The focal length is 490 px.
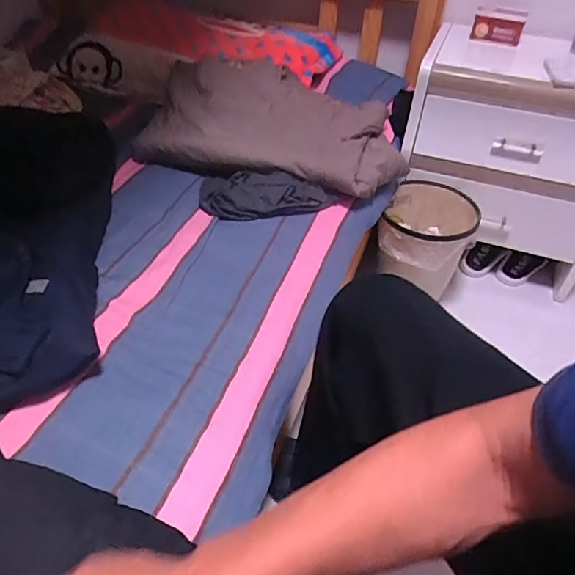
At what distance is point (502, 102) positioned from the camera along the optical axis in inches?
41.61

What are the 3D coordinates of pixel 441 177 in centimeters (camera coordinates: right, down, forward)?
(37.4, -26.7, 120.4)

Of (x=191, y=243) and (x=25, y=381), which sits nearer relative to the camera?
(x=25, y=381)

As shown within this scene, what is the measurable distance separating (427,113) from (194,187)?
0.55m

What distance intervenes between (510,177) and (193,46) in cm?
85.4

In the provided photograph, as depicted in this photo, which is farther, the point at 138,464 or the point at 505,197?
the point at 505,197

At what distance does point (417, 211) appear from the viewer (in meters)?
1.23

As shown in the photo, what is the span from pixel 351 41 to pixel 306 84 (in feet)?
1.27

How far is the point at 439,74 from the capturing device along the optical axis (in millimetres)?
1071

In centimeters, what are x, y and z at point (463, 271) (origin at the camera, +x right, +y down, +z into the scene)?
(48.8, -4.4, 136.9)

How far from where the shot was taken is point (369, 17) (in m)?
1.33

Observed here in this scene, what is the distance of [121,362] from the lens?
2.204 ft

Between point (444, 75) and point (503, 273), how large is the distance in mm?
566

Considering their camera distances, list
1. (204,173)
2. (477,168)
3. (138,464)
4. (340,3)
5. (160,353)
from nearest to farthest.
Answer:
(138,464) < (160,353) < (204,173) < (477,168) < (340,3)

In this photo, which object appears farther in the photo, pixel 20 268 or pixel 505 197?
pixel 505 197

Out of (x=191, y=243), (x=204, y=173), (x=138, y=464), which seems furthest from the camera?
(x=204, y=173)

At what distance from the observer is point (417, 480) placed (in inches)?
13.26

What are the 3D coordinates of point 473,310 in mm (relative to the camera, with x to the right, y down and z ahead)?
(517, 64, 1377)

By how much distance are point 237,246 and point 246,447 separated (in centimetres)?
37.4

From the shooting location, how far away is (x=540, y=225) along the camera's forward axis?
1.20 m

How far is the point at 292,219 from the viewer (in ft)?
3.07

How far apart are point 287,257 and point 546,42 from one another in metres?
0.92

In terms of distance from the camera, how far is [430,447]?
0.35 meters
